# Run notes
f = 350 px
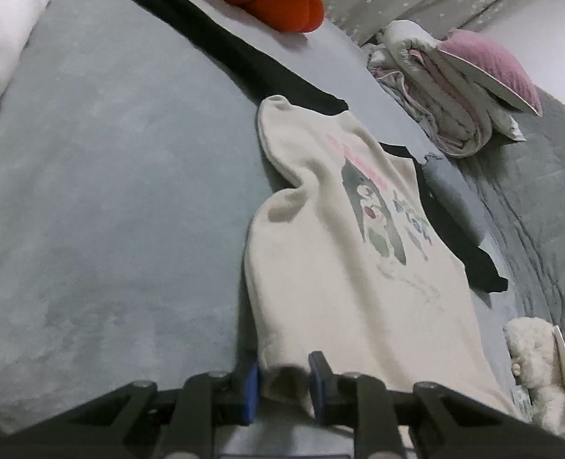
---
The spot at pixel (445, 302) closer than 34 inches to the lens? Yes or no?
Yes

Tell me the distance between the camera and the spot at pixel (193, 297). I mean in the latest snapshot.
From the lens, the spot at pixel (193, 297) is about 5.7 inches away.

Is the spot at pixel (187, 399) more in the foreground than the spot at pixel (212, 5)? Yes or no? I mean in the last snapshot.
Yes

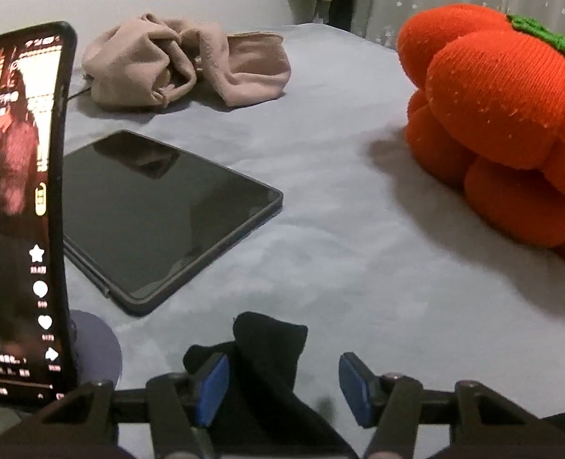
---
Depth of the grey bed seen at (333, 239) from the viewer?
Measured from the camera, the grey bed seen at (333, 239) is 11.2 inches away.

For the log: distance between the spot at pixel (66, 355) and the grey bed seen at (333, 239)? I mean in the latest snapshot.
A string stretched from the spot at pixel (66, 355) to the grey bed seen at (333, 239) would measure 8.6 inches.

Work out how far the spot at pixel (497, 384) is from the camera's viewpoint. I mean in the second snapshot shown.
From where the picture was taken, the spot at pixel (497, 384) is about 7.5 inches away.

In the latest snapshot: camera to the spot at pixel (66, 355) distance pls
The spot at pixel (66, 355) is at a depth of 4.7 inches.

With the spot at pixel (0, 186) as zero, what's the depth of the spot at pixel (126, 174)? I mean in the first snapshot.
The distance from the camera to the spot at pixel (126, 174) exceeds that to the spot at pixel (0, 186) by 2.0 inches.

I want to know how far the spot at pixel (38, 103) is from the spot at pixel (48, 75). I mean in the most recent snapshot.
As the crow flies, the spot at pixel (38, 103) to the spot at pixel (48, 75) is 0.5 inches.

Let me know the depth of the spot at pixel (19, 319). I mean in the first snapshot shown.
The depth of the spot at pixel (19, 319) is 3.5 inches.

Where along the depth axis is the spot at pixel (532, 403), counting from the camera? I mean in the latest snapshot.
The distance between the camera and the spot at pixel (532, 403) comes out to 6.9 inches.

